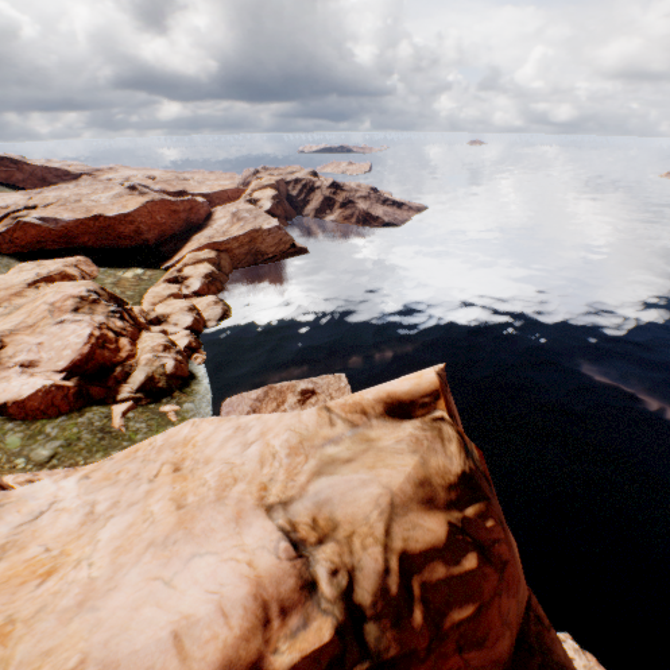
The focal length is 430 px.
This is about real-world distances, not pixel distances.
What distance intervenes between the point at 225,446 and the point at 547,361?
47826 mm

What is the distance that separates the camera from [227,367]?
52701 mm

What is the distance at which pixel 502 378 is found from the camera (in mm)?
48423

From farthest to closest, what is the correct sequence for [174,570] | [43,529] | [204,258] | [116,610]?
1. [204,258]
2. [43,529]
3. [174,570]
4. [116,610]

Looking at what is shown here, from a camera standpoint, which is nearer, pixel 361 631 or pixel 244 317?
pixel 361 631

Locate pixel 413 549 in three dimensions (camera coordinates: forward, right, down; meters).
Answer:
(10.81, 1.93, 5.17)

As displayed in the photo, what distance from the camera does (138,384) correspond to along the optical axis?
44.4 meters

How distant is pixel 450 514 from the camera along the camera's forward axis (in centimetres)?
1184

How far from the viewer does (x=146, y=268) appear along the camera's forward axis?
7636 cm

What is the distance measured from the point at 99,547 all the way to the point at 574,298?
71751 mm

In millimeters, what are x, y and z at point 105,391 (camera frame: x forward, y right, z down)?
(43893, -22007, 5292)

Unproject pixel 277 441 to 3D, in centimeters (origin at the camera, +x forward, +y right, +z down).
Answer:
(1262, -160, 297)

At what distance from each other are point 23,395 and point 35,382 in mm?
1353

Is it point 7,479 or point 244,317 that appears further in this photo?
point 244,317

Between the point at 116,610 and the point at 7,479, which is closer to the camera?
the point at 116,610

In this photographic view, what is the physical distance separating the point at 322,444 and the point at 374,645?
4.90 meters

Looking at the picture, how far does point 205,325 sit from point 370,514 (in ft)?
180

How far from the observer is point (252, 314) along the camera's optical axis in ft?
213

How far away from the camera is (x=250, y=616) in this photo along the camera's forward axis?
28.4ft

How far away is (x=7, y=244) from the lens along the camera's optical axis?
70465 mm

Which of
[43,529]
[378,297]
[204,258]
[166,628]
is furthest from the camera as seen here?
[204,258]

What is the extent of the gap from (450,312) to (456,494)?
53.7 metres

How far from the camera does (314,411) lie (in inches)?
534
